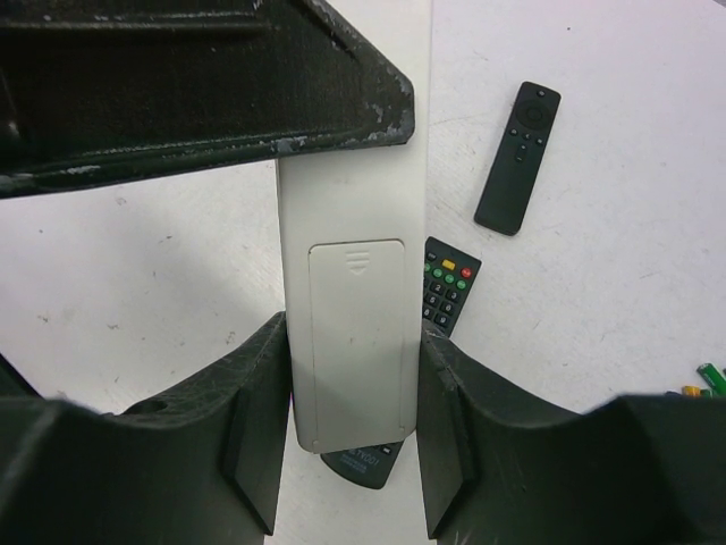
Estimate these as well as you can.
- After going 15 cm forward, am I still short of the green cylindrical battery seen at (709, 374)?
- No
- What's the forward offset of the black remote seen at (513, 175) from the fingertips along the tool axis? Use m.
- Around 0.222 m
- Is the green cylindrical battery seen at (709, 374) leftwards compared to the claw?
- No
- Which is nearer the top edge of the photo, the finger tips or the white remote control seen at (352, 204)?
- The white remote control seen at (352, 204)
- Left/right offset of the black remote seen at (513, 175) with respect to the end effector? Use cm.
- Right 13.2 cm
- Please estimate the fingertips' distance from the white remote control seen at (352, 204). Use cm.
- Around 5.7 cm
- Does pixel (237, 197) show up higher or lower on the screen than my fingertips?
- Higher
